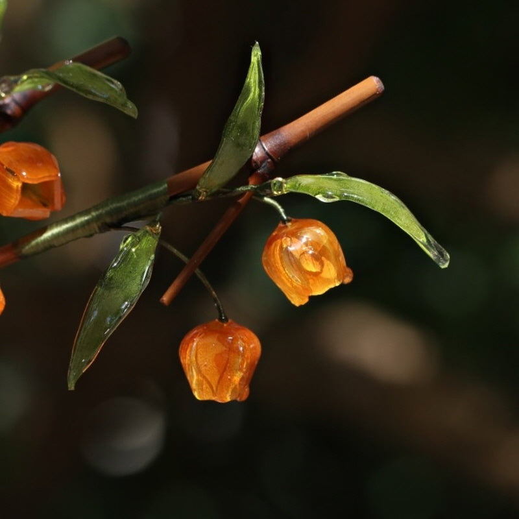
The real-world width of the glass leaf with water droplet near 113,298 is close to 0.6 cm.
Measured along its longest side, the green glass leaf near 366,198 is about 2.6 cm.
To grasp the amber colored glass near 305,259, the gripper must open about 1.3 cm.
